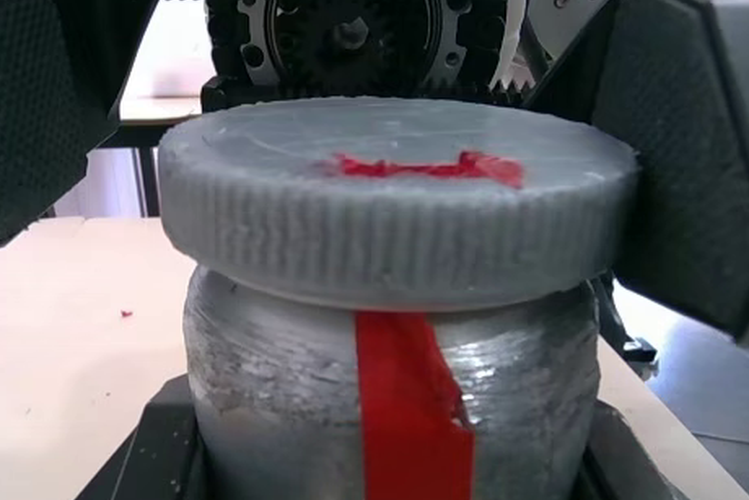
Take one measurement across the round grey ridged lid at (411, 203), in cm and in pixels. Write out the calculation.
Physical span ≈ 4.4 cm
Endpoints: (162, 203), (630, 203)
Span in the image = 630 − 162 = 468 px
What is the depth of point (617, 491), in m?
0.06
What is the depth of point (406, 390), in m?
0.06
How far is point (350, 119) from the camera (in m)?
0.07
